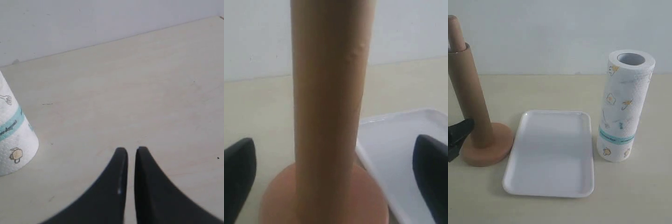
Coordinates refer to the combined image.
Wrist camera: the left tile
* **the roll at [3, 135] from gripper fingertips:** 26.0 centimetres
